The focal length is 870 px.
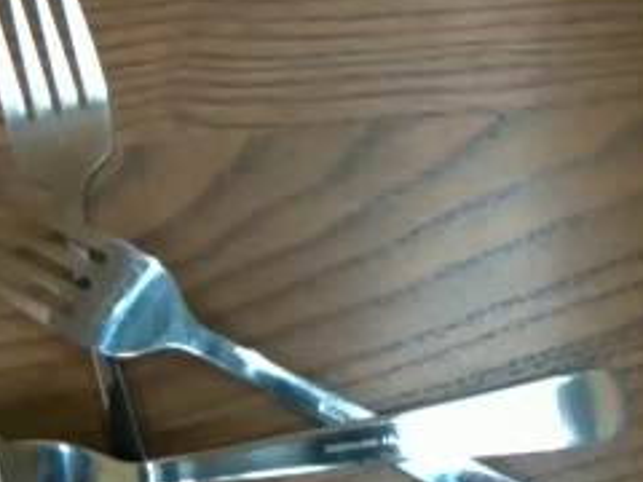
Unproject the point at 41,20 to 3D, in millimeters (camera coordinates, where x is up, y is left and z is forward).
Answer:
(56, 69, 234)

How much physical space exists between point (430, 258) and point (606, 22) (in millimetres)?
82

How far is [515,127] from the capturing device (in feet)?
0.747

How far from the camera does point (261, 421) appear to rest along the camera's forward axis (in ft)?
0.721

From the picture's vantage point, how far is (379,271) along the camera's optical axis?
0.224 m

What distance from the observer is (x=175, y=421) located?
22.1 cm

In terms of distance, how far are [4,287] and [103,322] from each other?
33mm

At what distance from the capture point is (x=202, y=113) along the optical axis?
23.0cm

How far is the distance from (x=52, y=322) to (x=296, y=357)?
57 millimetres

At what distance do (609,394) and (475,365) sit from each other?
36mm

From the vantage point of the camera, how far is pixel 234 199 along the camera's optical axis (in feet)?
0.746

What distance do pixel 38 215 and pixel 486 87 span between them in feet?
0.384

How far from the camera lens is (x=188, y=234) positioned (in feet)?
0.744

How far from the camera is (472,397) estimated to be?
219mm

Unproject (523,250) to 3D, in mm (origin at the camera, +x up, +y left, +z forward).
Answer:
(-2, -53, 223)

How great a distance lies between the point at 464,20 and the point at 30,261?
0.412ft

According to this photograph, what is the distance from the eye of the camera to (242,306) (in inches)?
8.82

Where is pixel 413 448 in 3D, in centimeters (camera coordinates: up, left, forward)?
(-5.2, -2.3, 21.5)
